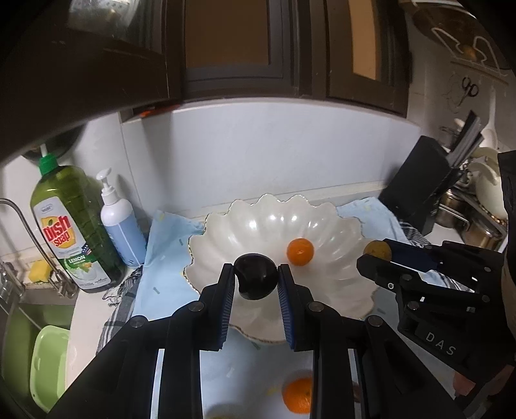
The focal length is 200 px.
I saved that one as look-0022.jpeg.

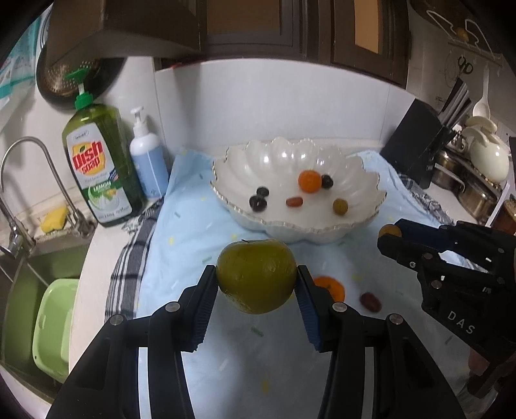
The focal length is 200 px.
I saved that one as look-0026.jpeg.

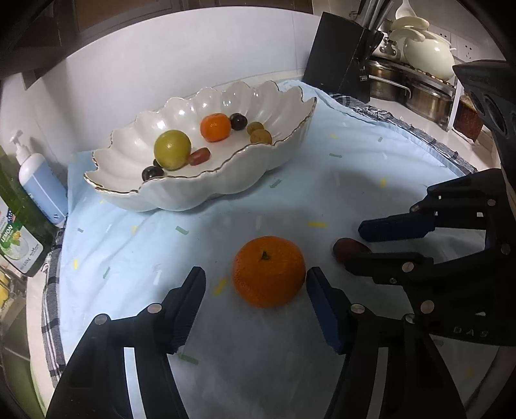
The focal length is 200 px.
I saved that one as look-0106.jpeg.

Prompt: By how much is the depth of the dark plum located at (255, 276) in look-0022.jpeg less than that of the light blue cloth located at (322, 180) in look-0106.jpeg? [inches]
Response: 3.3 inches

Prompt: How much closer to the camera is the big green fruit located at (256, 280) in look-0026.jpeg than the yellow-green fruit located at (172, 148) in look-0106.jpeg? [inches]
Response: 4.3 inches

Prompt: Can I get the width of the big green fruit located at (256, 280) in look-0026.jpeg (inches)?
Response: About 1.7 inches

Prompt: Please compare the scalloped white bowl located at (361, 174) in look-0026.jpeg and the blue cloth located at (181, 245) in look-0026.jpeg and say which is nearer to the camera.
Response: The blue cloth

